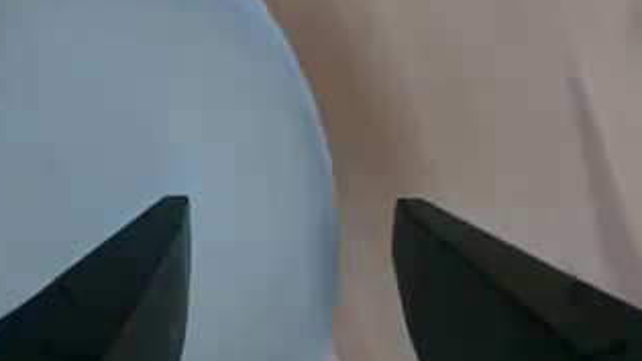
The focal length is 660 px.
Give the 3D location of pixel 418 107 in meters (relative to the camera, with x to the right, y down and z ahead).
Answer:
(0.026, -0.020, 0.181)

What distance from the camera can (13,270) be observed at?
175mm

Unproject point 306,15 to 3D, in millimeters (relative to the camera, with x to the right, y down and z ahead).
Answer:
(-4, -44, 174)

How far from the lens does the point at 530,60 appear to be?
0.180m

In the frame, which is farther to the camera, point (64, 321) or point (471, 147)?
point (471, 147)

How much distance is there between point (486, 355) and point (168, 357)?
3.9cm

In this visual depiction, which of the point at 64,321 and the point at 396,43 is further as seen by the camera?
the point at 396,43

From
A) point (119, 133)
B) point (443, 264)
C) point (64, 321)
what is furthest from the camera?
point (119, 133)

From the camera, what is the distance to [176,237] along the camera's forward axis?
8.6 centimetres

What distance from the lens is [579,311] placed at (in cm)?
7.3

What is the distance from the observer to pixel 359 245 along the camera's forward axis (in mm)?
188

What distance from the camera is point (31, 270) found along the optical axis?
0.177 metres

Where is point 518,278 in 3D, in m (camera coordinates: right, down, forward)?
(0.022, 0.011, 0.081)

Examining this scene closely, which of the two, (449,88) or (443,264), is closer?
(443,264)

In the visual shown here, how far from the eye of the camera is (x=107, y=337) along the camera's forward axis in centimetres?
6.1

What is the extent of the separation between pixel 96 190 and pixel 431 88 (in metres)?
0.094

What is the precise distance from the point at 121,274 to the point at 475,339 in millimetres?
43

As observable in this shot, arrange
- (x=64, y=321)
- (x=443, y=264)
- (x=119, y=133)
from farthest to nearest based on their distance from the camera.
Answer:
1. (x=119, y=133)
2. (x=443, y=264)
3. (x=64, y=321)

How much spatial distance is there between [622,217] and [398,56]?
0.074m

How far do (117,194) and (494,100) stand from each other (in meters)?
0.104

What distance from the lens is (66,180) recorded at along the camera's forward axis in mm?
171

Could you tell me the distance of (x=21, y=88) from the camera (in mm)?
161
